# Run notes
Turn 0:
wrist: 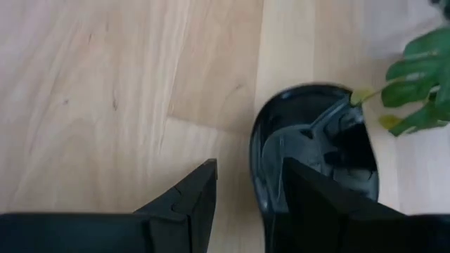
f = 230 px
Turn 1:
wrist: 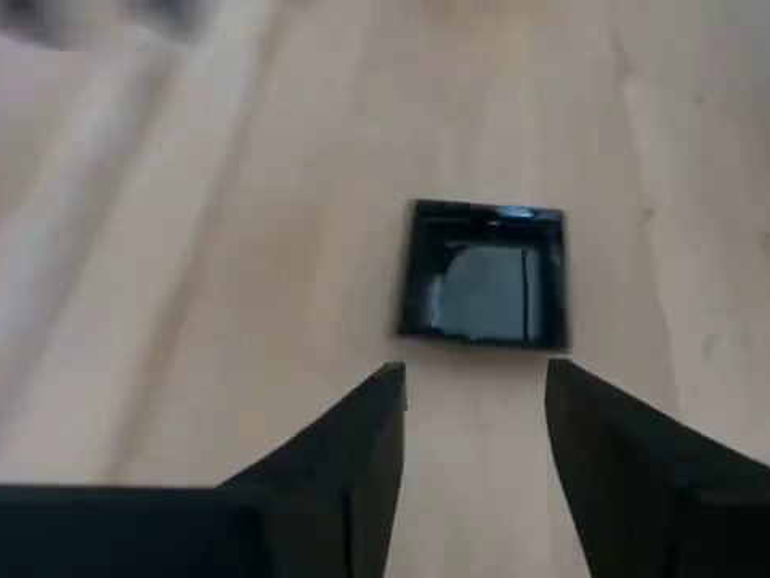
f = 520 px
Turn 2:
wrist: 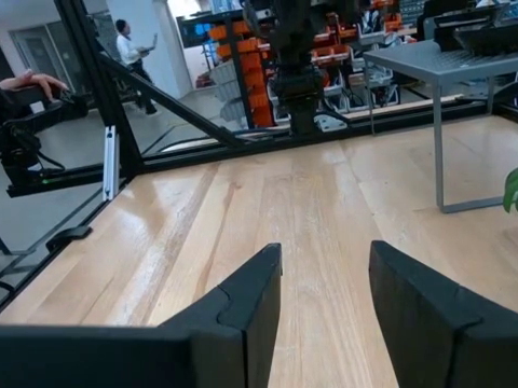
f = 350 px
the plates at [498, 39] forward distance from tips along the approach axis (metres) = 0.279
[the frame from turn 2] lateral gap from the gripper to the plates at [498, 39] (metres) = right by 0.195
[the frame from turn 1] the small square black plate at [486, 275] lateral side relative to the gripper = right
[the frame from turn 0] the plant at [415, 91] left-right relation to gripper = right
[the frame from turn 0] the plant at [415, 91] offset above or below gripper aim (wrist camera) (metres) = up by 0.028
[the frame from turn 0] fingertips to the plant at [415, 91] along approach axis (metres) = 0.043
